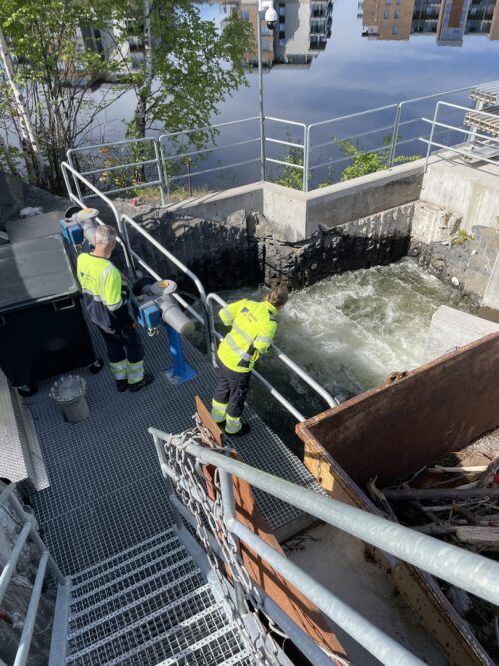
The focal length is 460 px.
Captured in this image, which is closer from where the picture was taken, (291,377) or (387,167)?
(291,377)

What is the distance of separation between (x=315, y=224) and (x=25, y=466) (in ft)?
23.7

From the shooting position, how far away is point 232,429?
4.55 m

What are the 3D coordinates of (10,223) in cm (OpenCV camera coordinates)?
(-343, -158, 661)

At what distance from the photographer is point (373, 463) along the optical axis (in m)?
5.07

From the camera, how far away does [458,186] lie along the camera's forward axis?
9.36m

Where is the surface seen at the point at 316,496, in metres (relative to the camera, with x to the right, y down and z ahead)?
(0.16, 0.40, 1.11)

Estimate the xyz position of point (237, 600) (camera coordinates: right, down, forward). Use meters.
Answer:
(-0.06, 1.26, 2.17)

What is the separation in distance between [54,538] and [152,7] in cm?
1171

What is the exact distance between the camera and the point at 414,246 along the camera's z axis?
10.5 m

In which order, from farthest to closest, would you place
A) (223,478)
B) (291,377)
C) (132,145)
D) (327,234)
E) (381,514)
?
(132,145) > (327,234) > (291,377) > (381,514) > (223,478)

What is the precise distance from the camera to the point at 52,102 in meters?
10.5

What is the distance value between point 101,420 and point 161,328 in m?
1.81

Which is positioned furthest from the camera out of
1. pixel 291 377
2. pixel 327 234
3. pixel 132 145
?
pixel 132 145

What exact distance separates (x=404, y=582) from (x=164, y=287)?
3451 millimetres

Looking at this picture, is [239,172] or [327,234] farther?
[239,172]

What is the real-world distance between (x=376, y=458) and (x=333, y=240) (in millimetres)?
5852

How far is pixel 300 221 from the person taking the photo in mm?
9234

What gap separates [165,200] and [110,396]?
5145 mm

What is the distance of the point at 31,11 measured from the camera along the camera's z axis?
8.62 meters

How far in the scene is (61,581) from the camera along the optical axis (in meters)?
3.16

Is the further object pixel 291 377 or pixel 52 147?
pixel 52 147

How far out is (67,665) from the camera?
243cm
